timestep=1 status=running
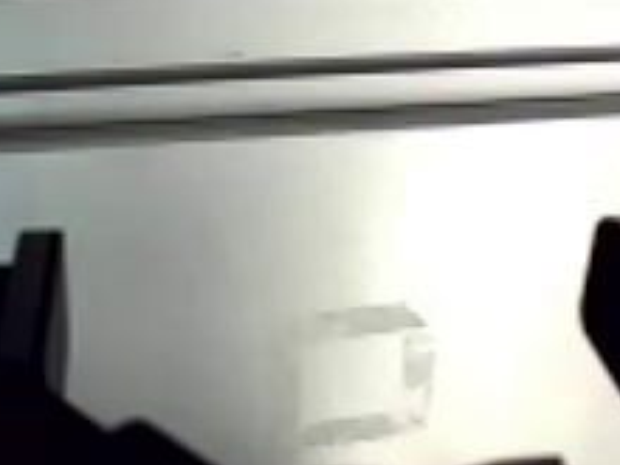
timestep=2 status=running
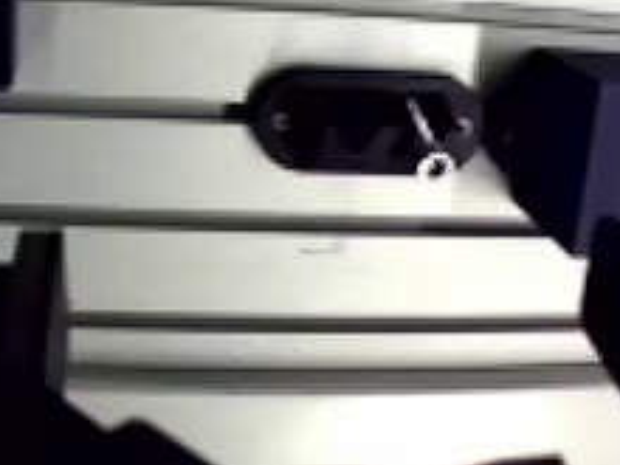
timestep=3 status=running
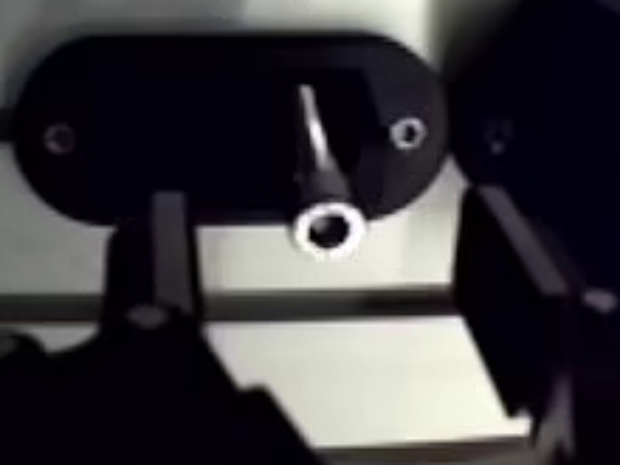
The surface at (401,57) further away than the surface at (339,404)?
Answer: No
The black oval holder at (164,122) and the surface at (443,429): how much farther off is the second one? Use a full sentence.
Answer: Depth-wise, the surface at (443,429) exceeds the black oval holder at (164,122) by 6.2 cm.
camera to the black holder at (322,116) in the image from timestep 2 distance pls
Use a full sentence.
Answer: The range from the camera to the black holder at (322,116) in the image from timestep 2 is 45.7 cm.
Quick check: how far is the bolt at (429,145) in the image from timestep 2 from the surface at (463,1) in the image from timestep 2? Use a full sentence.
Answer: The actual distance between the bolt at (429,145) in the image from timestep 2 and the surface at (463,1) in the image from timestep 2 is close to 6.6 cm.
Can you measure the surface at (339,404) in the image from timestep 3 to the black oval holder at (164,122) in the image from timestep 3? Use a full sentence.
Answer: The distance from the surface at (339,404) in the image from timestep 3 to the black oval holder at (164,122) in the image from timestep 3 is 9.9 cm.
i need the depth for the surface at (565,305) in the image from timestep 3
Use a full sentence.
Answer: In camera coordinates, the surface at (565,305) in the image from timestep 3 has a depth of 14.5 cm.
